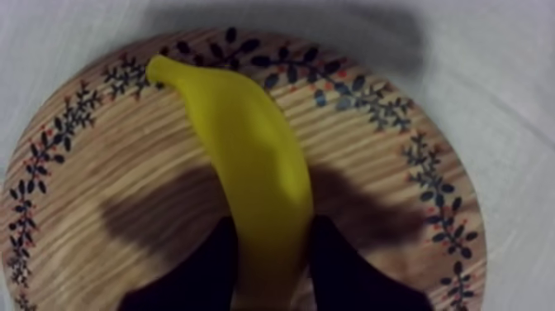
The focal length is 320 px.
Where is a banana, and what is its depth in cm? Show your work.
Position in the image: (248, 149)
Edges: (201, 68), (298, 259)
Apparent span = sqrt((298 - 201)^2 + (259 - 68)^2) = 214 px
Actual span: about 8.5 cm
Depth = focal length * actual span / apparent span = 320 * 8.5 / 214 = 12.7 cm
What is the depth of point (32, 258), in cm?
14.4
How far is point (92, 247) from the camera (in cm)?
14.7
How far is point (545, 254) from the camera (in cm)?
16.7
